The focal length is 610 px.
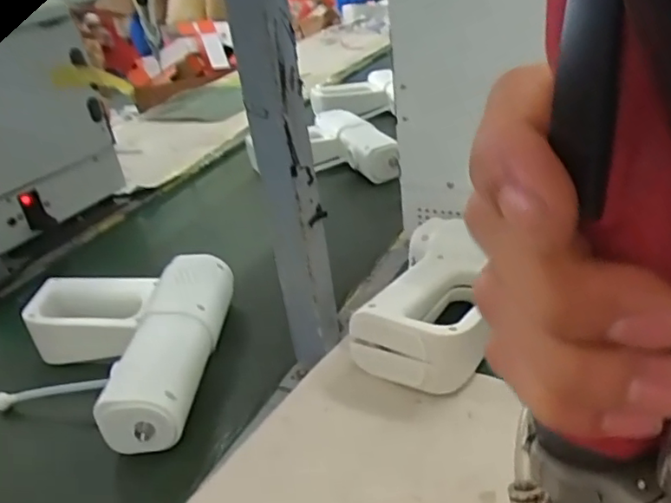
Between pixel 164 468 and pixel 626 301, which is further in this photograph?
pixel 164 468

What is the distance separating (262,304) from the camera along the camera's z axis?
622 millimetres

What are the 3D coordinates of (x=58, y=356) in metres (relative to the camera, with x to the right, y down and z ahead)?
(-0.254, 0.096, 0.560)

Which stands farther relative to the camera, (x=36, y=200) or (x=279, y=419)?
(x=36, y=200)

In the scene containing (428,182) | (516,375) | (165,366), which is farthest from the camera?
(428,182)

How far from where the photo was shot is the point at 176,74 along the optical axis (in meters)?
2.07

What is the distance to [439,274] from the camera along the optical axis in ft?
1.65

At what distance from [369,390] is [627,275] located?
0.35 metres

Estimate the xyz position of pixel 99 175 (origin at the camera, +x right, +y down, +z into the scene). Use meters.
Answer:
(-0.324, -0.104, 0.838)

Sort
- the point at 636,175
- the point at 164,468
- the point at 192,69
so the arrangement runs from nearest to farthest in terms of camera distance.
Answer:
the point at 636,175 < the point at 164,468 < the point at 192,69

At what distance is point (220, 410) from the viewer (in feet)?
1.62

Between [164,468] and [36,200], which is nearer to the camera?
[164,468]

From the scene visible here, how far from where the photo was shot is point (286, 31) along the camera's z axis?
1.253ft

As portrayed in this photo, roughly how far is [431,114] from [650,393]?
448 mm

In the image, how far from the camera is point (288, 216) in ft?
1.42

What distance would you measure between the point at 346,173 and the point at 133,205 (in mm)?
311

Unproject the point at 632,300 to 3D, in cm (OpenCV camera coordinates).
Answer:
(6.3, 1.0, 13.0)

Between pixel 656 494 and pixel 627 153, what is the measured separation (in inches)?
3.55

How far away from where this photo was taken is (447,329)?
427mm

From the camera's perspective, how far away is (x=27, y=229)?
2.505 ft

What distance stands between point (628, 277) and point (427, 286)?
1.180ft

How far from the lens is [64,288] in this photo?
23.33 inches

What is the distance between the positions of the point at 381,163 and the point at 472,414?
18.41 inches
